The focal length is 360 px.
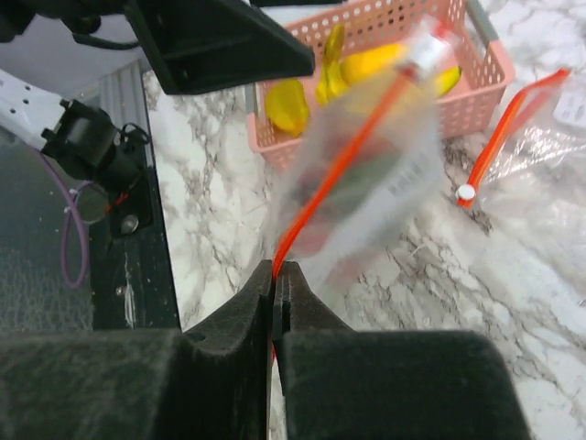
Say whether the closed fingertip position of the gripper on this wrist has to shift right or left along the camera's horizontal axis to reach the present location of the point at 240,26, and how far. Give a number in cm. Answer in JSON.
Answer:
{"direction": "left", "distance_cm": 2.1}

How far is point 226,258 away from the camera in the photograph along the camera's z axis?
0.472 metres

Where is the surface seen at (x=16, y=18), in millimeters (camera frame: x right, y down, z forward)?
(-193, -140, 247)

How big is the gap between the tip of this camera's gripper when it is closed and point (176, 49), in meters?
0.131

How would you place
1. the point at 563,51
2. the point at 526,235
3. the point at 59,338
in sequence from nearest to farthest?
the point at 59,338
the point at 526,235
the point at 563,51

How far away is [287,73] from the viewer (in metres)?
0.198

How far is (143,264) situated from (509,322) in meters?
0.453

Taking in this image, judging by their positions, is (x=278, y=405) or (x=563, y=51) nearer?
(x=278, y=405)

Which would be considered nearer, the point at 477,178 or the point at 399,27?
the point at 477,178

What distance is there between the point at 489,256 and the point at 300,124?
0.916 ft

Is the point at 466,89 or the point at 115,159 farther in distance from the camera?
the point at 115,159

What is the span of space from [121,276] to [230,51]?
0.414 m

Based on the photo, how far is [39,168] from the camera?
26.11 inches

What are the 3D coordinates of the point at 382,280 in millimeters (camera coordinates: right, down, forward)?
(98, 65, 403)

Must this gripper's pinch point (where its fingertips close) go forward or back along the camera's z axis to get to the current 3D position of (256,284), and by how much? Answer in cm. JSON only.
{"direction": "back", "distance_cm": 3.7}

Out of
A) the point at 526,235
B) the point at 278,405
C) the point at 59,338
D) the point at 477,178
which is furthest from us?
the point at 526,235

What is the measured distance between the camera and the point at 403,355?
3.3 cm

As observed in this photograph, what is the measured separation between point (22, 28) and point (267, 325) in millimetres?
301

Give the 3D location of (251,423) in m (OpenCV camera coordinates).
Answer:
(-0.008, 0.038, 0.068)

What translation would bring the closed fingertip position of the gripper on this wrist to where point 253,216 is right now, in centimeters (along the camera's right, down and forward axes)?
(-4.9, -2.5, 33.7)

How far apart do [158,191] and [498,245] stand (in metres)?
0.470

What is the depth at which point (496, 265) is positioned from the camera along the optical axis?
1.228ft

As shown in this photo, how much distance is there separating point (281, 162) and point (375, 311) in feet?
0.680

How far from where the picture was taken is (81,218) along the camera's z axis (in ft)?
1.896

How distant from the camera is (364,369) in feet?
0.105

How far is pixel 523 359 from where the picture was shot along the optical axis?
13.15 inches

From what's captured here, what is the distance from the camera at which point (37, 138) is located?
426 mm
